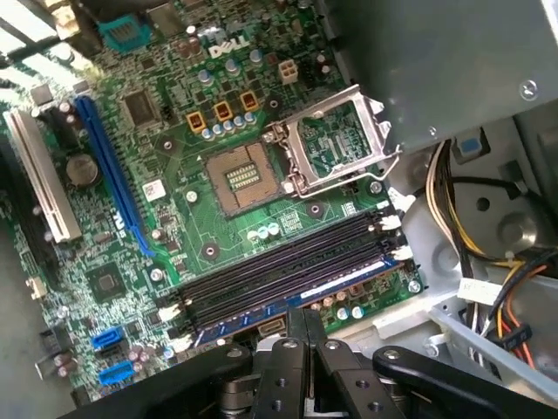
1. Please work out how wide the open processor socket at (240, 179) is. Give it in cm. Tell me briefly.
About 4.1 cm.
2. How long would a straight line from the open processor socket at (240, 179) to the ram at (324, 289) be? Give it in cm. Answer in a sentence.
It comes to 8.9 cm.
